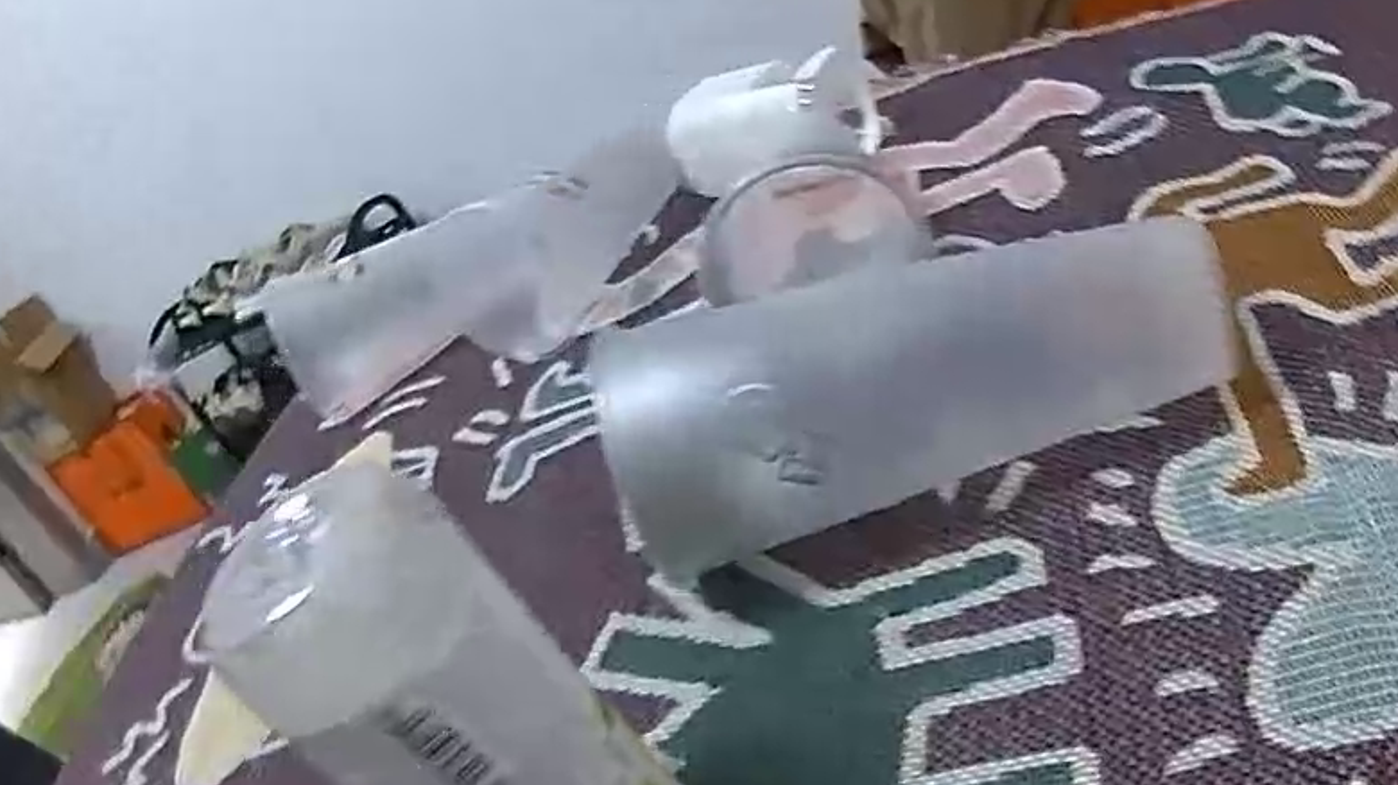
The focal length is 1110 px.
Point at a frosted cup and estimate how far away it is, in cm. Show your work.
Location: (787, 414)
Edge pixels: (607, 464), (1225, 306)
Span in pixels = sqrt((1225 - 607)**2 + (464 - 306)**2) = 638 px
Physical span ~ 18.1 cm
Distance from the camera = focal length * physical span / span in pixels = 1110 * 18.1 / 638 = 31.5 cm
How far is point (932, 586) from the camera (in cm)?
31.4
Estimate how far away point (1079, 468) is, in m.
0.321
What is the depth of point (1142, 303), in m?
0.292
